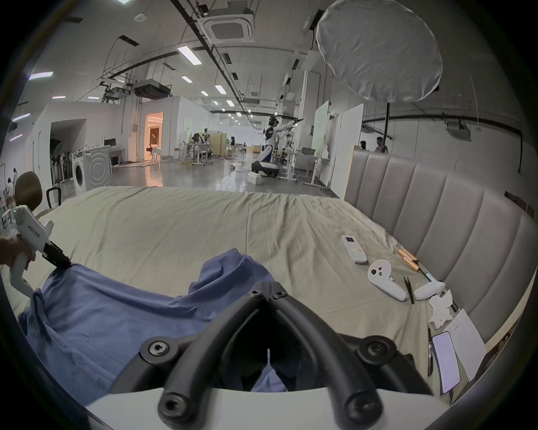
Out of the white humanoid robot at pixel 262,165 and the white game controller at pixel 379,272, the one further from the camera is the white humanoid robot.
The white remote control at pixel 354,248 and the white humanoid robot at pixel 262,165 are 3.553 m apart.
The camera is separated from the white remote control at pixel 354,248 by 0.447 m.
